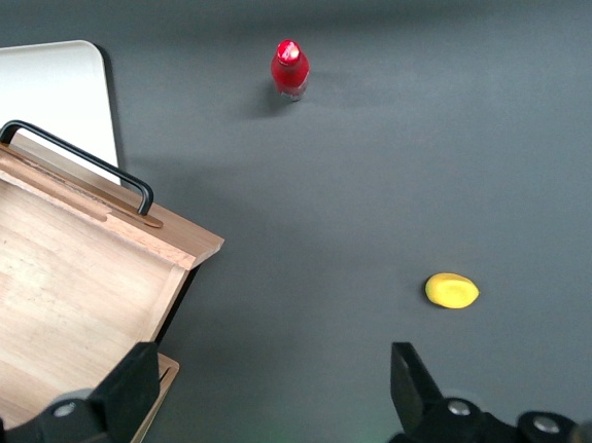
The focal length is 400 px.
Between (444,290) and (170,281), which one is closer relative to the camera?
(170,281)

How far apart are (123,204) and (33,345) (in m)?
0.227

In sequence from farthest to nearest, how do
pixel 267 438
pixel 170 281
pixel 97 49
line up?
pixel 267 438 → pixel 97 49 → pixel 170 281

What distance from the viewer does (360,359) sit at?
70.1cm

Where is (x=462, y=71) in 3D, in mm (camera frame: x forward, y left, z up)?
(641, -273, 246)

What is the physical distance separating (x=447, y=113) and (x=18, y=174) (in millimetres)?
599

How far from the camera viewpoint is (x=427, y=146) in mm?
656

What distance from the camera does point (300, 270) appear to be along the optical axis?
68.1 centimetres

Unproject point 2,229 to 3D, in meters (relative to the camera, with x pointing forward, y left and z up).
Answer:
(0.461, 0.345, -0.010)

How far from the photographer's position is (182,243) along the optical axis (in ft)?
1.305

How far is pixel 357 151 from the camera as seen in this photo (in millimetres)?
657

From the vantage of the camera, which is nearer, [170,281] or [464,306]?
[170,281]

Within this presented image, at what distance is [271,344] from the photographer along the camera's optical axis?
0.697m

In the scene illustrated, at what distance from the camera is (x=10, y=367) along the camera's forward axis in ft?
1.573

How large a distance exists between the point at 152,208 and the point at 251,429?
18.44 inches

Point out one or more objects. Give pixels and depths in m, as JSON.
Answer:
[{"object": "drawer", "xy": [53, 297], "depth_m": 0.471}]

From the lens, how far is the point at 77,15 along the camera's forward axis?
0.629 m

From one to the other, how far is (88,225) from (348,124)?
1.361ft
